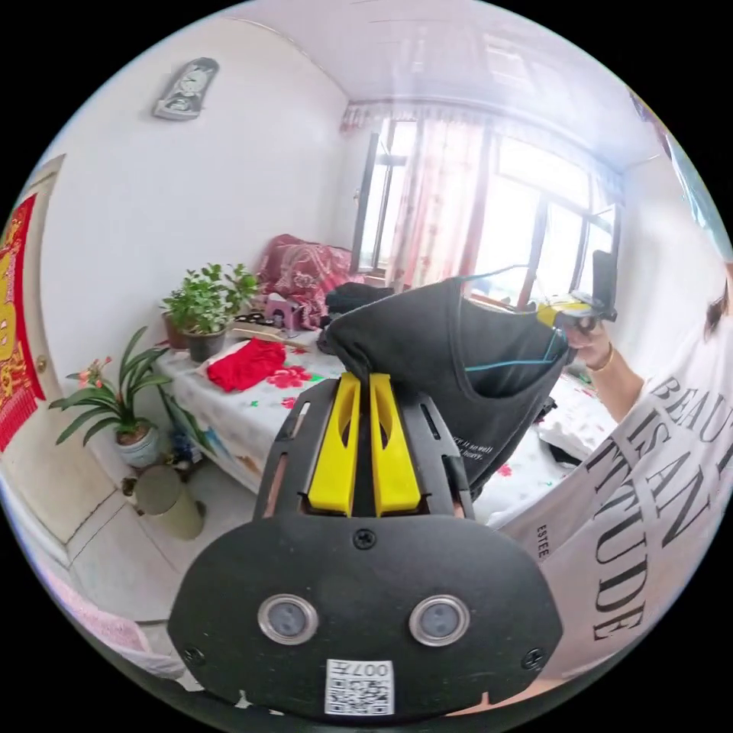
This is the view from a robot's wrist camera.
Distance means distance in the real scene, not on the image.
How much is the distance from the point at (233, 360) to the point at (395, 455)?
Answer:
Best guess: 94 centimetres.
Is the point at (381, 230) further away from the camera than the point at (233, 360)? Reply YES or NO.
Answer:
YES
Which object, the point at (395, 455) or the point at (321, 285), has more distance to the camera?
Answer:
The farther one is the point at (321, 285).
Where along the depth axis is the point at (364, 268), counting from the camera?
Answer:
Its depth is about 198 centimetres.
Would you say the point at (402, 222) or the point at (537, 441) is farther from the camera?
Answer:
The point at (402, 222) is more distant.
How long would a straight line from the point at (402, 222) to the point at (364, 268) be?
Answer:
60 centimetres or so.
